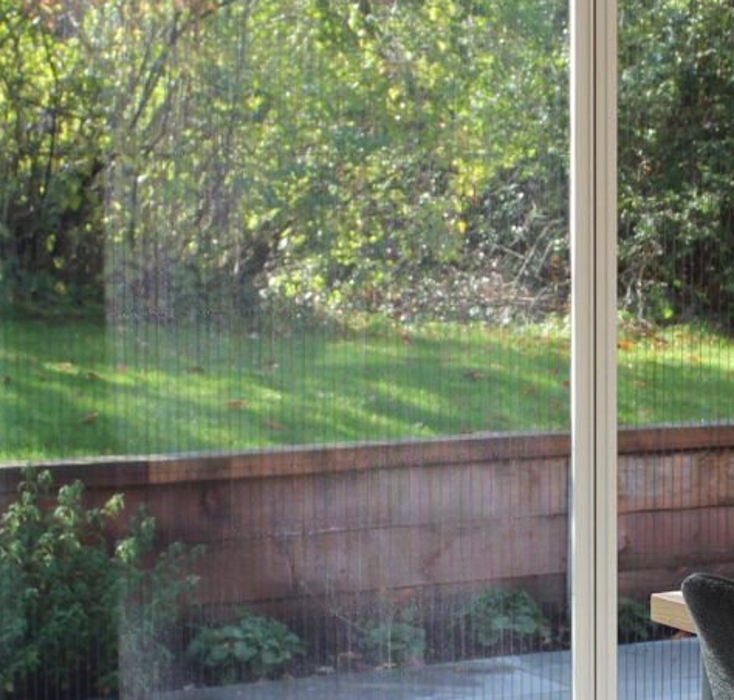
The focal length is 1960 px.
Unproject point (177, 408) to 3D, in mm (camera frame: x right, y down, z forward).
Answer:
(-374, 115, 3916)

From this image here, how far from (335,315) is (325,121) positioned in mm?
391

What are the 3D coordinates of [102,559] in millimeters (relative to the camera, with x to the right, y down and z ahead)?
(-515, 411, 3876)

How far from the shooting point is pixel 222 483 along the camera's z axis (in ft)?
13.0

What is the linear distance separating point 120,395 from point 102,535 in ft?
0.90

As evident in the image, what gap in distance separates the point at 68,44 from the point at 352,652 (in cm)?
134

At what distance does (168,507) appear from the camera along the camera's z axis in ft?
12.8

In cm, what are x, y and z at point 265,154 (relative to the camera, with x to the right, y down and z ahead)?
(-20, -39, 394)

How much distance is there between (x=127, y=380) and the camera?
3.88 metres

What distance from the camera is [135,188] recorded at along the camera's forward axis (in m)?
3.86

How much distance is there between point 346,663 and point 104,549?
0.56 meters

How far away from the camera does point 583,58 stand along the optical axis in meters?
4.13

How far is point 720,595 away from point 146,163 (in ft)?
5.58

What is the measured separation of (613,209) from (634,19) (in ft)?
1.36

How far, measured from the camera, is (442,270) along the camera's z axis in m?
4.09

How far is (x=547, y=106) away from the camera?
4.14 meters

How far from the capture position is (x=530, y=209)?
414 centimetres

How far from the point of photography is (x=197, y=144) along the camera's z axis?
12.8 ft
